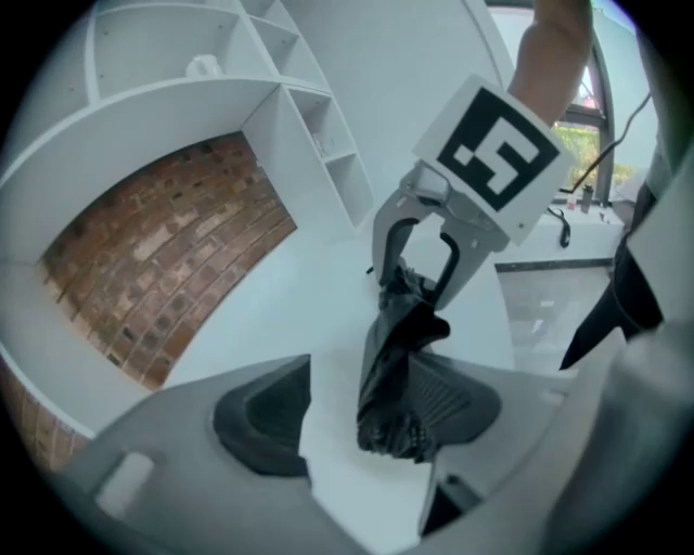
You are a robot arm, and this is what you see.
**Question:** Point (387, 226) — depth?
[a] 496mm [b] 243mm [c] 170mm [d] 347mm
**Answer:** c

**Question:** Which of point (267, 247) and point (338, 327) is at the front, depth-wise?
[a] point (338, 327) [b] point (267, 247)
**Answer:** a

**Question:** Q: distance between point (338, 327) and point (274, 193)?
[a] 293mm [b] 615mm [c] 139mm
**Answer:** b

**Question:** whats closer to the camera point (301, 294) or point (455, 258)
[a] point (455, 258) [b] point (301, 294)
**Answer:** a

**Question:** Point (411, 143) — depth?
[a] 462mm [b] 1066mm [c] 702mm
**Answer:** c

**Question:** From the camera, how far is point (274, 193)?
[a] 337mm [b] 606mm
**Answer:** b

